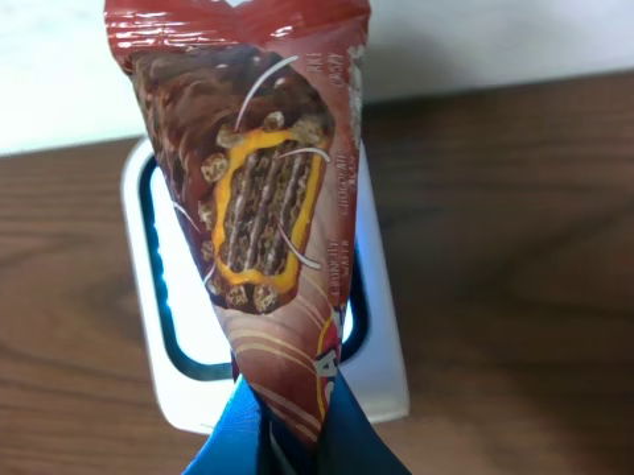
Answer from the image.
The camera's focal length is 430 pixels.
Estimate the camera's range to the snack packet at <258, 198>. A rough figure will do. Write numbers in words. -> six centimetres
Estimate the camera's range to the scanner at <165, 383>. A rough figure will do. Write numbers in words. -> fifteen centimetres
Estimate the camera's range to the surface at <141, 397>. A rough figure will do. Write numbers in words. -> twenty-one centimetres
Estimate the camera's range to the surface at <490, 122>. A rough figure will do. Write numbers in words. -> twenty-four centimetres
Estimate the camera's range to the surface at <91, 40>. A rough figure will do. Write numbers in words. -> eighteen centimetres
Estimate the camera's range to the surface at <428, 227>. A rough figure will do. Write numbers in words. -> twenty-two centimetres
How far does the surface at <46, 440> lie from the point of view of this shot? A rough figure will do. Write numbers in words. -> twenty-one centimetres
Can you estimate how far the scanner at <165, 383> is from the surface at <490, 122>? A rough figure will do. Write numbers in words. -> twenty centimetres
